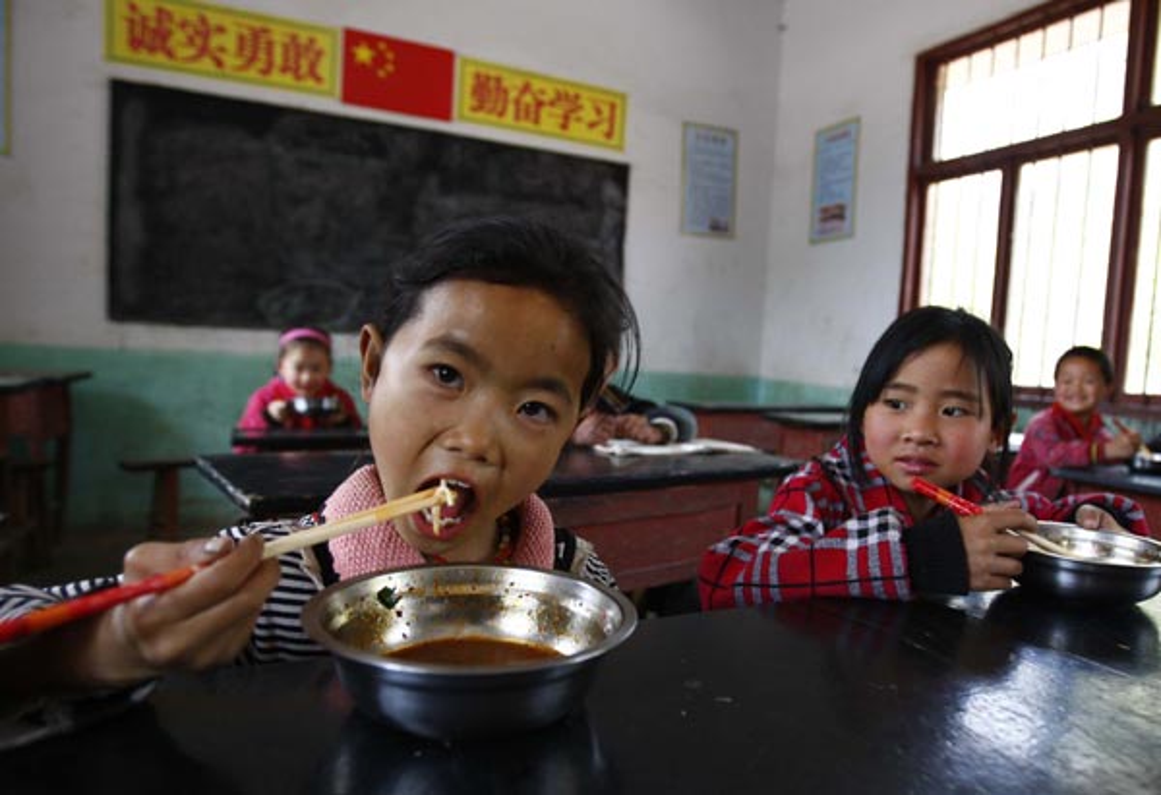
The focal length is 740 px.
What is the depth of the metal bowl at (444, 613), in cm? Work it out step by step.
Edge pixels: (307, 632), (638, 617)
True size ≈ 30.0 cm
Size in the image = sqrt((638 - 307)^2 + (632 - 617)^2) = 331 px
Distance from the camera = focal length * true size / size in the image = 740 * 30.0 / 331 = 67.1 cm
